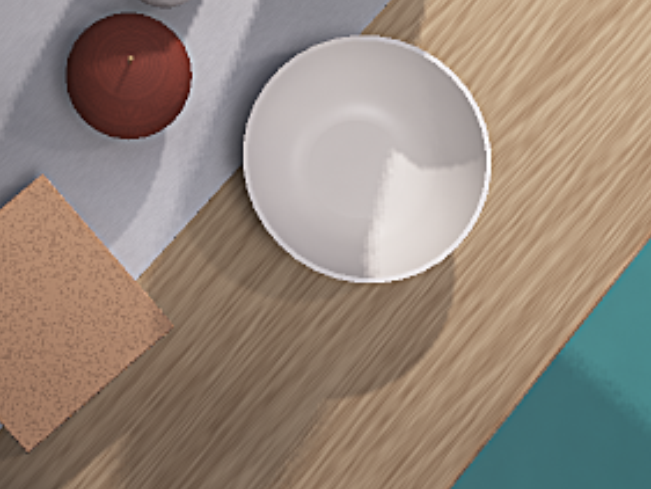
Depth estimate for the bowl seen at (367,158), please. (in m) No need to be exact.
about 0.93 meters
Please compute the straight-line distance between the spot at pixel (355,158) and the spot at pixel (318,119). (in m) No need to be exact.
about 0.03 meters
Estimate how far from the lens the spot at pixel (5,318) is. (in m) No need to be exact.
about 0.85 meters
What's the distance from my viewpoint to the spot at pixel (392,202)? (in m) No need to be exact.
about 0.93 meters
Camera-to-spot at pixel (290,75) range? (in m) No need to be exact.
about 0.90 meters
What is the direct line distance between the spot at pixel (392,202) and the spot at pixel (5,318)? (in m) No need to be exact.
about 0.25 meters
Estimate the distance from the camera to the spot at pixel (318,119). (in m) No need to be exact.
about 0.93 meters
